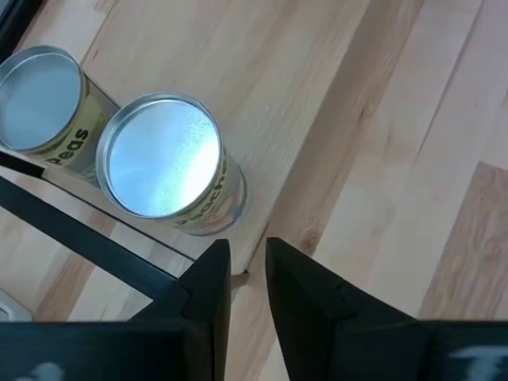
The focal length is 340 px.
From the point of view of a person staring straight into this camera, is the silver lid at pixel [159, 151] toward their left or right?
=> right
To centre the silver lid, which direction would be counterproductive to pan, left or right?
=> right
